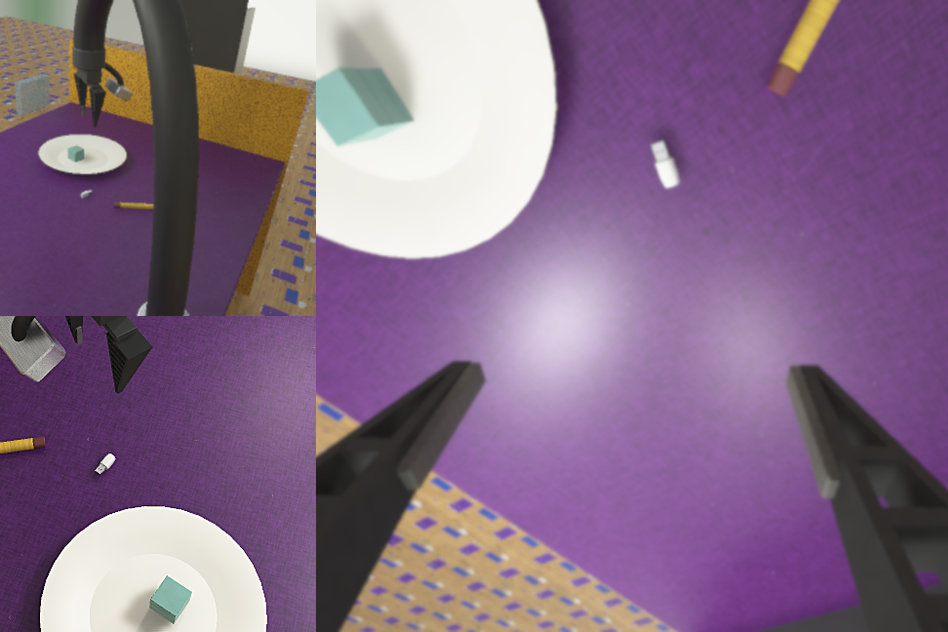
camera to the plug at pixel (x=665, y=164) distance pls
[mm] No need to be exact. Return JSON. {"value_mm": 238}
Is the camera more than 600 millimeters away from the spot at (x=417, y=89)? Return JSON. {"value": false}
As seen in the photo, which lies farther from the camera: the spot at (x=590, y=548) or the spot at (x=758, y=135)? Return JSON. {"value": "spot at (x=590, y=548)"}
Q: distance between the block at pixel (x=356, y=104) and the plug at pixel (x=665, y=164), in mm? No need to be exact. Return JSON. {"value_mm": 185}
